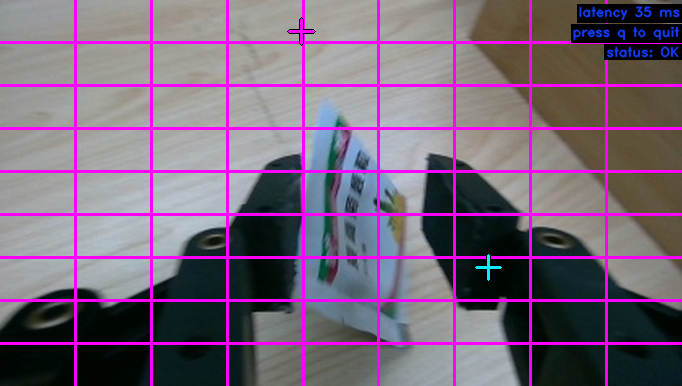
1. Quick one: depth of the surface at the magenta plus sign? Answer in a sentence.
The camera's distance to the surface at the magenta plus sign comes out to 23.5cm.
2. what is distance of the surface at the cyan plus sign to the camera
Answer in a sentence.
Judging by eye, the surface at the cyan plus sign is 8.2cm from the camera.
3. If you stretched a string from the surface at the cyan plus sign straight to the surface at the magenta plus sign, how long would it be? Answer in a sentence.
As the crow flies, the surface at the cyan plus sign to the surface at the magenta plus sign is 20.8cm.
